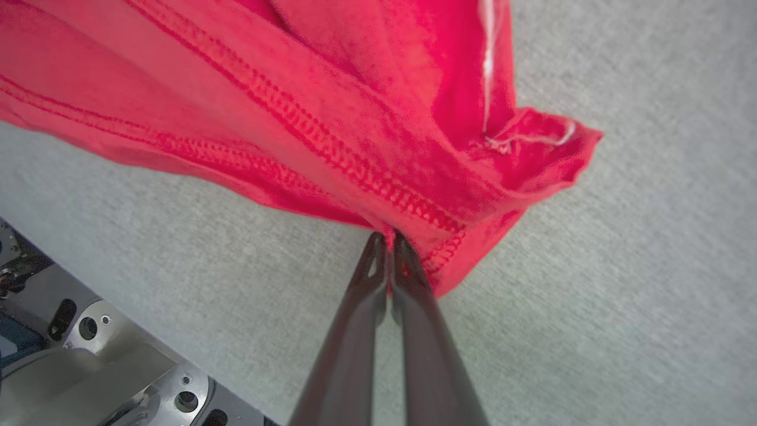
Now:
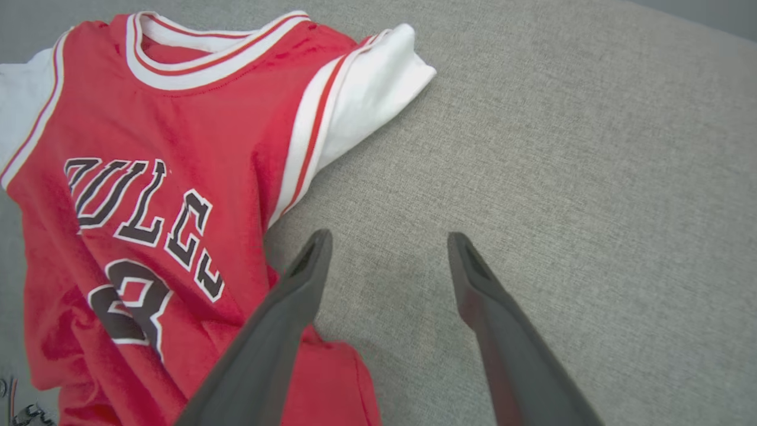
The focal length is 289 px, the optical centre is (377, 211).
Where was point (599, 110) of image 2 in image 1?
out of view
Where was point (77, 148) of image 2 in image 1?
out of view
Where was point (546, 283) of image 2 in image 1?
out of view
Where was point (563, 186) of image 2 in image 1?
out of view
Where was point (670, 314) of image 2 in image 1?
out of view
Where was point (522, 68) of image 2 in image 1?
out of view
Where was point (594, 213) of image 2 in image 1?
out of view
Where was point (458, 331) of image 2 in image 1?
out of view
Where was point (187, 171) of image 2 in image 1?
out of view
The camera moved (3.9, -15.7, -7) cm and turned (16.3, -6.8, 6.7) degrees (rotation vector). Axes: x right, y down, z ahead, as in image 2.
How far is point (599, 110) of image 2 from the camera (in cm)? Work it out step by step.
Match in image 1: out of view, so can't triangulate
Depth ≈ 17.8 cm
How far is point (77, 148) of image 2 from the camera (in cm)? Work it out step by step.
Match in image 1: out of view, so can't triangulate
Depth ≈ 20.2 cm
